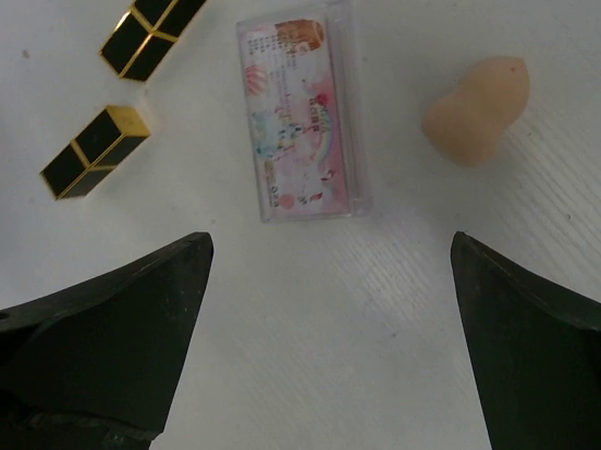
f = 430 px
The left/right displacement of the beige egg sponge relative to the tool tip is 5.8 cm right.
